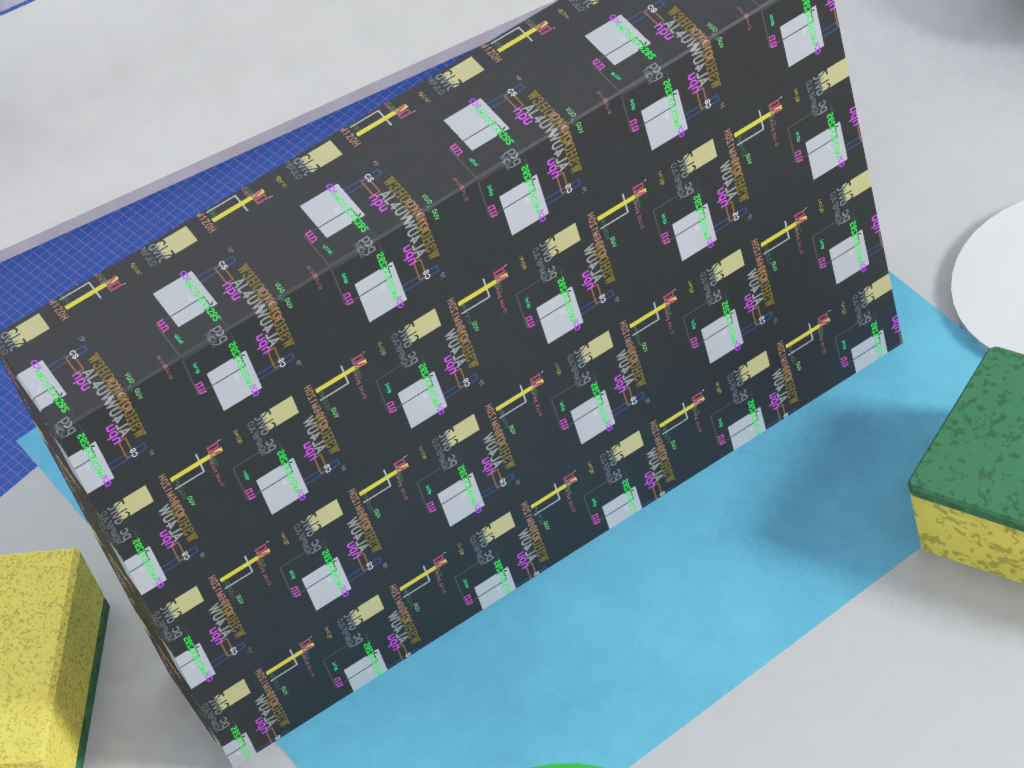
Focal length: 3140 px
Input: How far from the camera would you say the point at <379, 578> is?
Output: Roughly 109.7 centimetres
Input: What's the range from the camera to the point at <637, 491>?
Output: Roughly 114.3 centimetres
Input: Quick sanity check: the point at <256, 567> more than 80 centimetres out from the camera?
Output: Yes
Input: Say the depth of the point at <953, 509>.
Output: Roughly 108.0 centimetres
